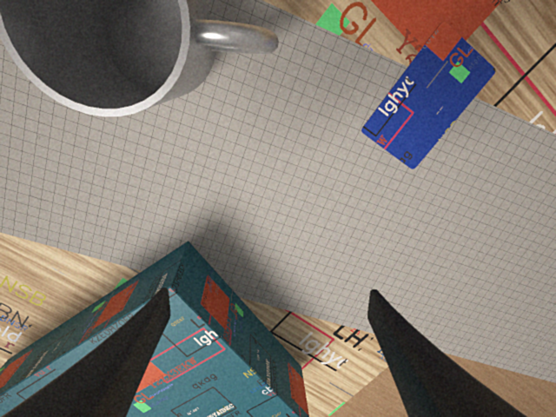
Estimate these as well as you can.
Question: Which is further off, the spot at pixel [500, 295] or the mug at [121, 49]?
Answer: the spot at pixel [500, 295]

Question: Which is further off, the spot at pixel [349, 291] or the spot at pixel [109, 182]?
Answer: the spot at pixel [349, 291]

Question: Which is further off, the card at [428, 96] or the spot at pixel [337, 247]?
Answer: the spot at pixel [337, 247]

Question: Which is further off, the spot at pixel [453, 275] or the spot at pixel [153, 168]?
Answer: the spot at pixel [453, 275]

